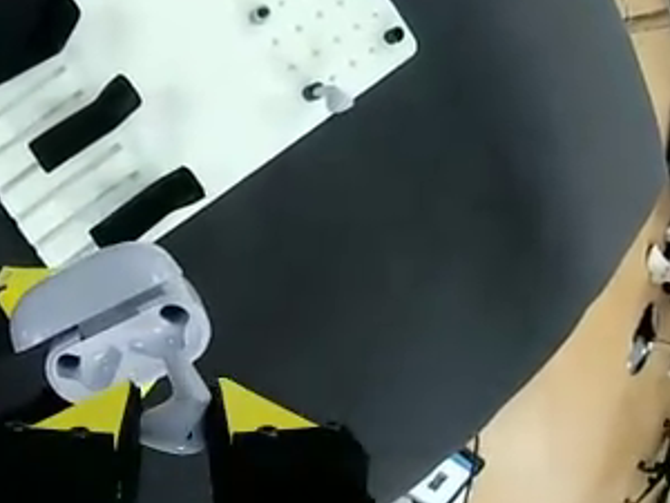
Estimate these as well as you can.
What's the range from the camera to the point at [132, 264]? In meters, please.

It's about 0.106m away.

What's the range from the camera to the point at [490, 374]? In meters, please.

It's about 0.423m away.

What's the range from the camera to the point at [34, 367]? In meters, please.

It's about 0.251m away.

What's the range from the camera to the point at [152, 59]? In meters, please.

It's about 0.250m away.

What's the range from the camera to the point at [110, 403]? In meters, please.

It's about 0.086m away.

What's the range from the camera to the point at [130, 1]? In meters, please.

It's about 0.237m away.

